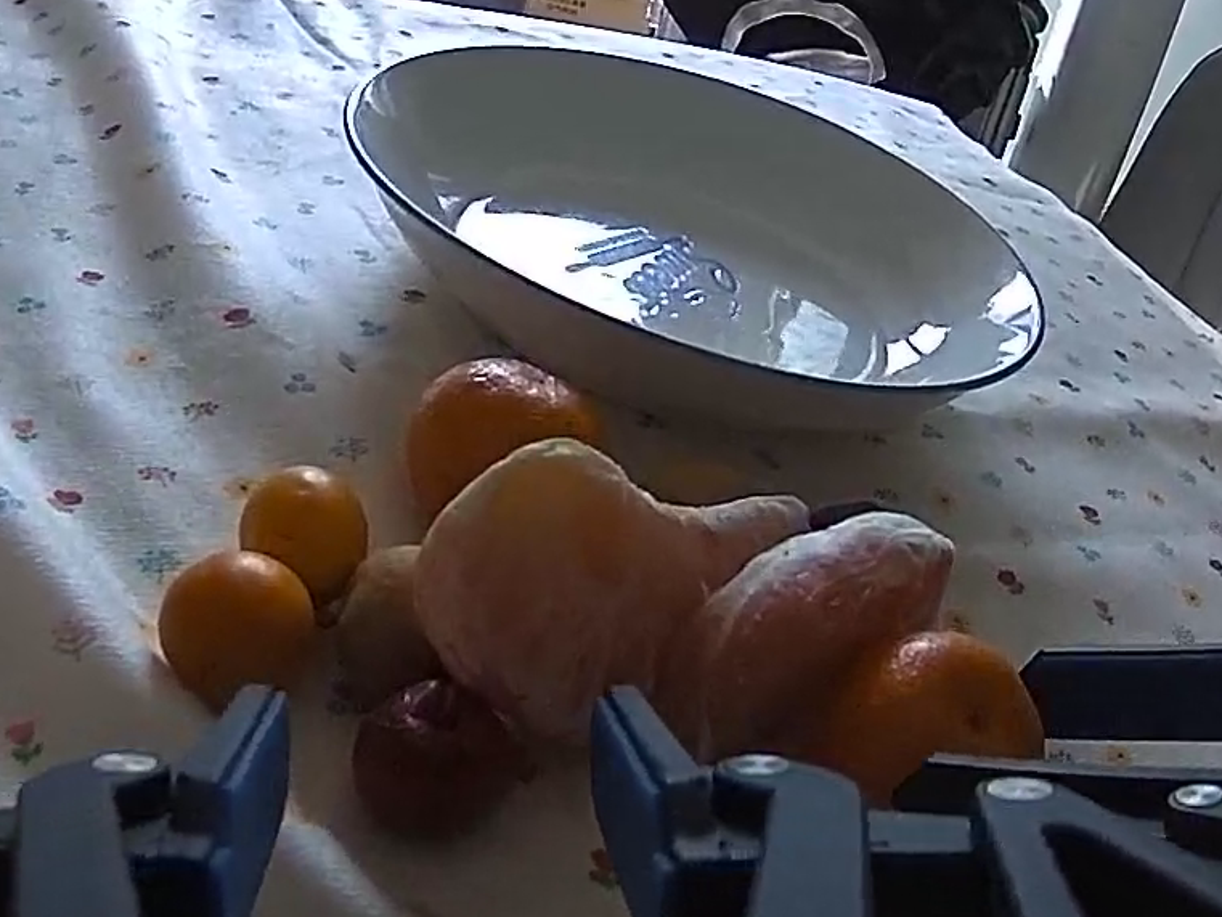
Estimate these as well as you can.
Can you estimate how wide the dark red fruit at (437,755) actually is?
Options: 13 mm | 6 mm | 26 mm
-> 26 mm
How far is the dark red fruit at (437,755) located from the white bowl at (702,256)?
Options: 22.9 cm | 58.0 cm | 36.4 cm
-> 22.9 cm
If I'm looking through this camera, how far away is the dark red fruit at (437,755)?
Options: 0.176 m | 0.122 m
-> 0.176 m
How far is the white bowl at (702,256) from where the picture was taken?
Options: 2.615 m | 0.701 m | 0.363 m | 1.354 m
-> 0.363 m
